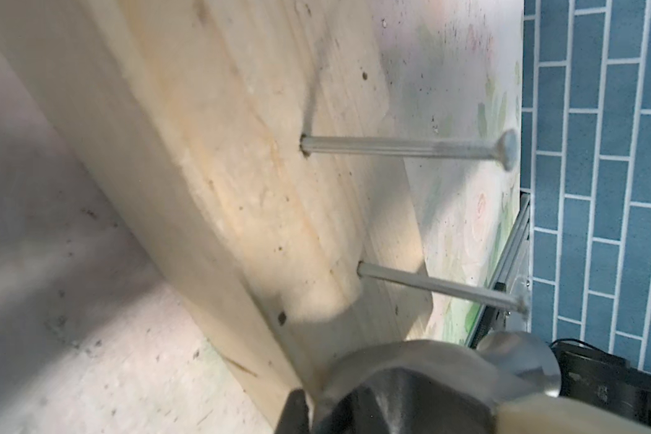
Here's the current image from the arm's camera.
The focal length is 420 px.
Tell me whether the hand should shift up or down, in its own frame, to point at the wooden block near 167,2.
Up.
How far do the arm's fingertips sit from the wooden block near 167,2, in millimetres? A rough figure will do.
Approximately 84 millimeters.
